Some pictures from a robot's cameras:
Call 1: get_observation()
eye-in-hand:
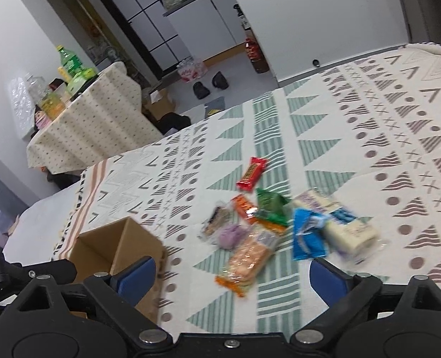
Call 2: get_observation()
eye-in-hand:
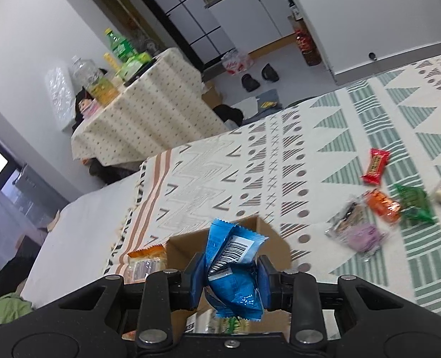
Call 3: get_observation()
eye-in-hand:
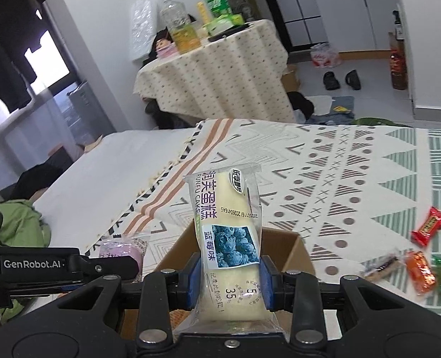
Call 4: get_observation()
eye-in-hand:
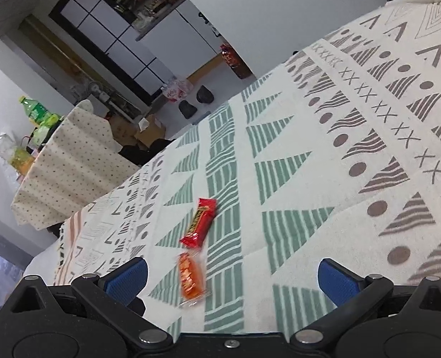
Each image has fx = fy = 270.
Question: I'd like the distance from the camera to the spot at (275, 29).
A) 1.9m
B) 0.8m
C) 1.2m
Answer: C) 1.2m

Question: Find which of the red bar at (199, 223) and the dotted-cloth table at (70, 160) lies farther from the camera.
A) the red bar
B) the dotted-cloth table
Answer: B) the dotted-cloth table

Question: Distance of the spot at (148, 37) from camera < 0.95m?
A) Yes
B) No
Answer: B) No

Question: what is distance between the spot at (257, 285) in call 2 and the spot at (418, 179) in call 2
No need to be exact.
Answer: 0.3m.

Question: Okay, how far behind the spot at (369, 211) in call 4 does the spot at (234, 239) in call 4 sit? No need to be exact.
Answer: 0.1m.

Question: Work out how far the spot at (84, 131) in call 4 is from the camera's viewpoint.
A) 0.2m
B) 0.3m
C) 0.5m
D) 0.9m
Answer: D) 0.9m

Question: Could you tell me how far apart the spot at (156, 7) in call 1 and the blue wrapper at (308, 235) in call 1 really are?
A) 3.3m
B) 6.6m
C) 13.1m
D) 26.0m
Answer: A) 3.3m

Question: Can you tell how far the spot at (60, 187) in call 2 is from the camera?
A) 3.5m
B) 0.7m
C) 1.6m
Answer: C) 1.6m

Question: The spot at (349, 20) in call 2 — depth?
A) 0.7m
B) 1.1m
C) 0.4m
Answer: B) 1.1m

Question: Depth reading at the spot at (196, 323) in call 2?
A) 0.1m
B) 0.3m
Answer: B) 0.3m

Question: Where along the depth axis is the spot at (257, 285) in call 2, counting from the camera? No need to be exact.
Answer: 0.1m.

